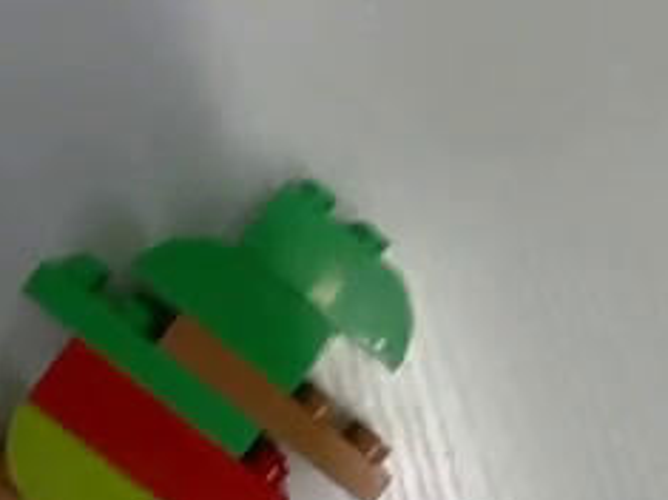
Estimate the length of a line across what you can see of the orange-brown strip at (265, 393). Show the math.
Actual span ~ 6.4 cm
Edges: (171, 325), (387, 482)
Apparent span = sqrt((387 - 171)**2 + (482 - 325)**2) = 267 px
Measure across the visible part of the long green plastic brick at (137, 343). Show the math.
Actual span ~ 6.3 cm
Edges: (46, 262), (252, 445)
Apparent span = sqrt((252 - 46)**2 + (445 - 262)**2) = 276 px
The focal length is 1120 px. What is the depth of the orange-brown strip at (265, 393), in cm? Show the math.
Depth = focal length * actual span / apparent span = 1120 * 6.4 / 267 = 26.8 cm
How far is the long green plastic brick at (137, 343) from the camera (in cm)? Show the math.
Depth = focal length * actual span / apparent span = 1120 * 6.3 / 276 = 25.6 cm
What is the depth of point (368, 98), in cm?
28.6
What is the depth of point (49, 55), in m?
0.277
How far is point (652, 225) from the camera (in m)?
0.296
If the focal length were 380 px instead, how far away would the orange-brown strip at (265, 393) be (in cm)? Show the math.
Depth = focal length * actual span / apparent span = 380 * 6.4 / 267 = 9.1 cm
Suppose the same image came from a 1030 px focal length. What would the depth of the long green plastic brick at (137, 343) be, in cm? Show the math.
Depth = focal length * actual span / apparent span = 1030 * 6.3 / 276 = 23.5 cm
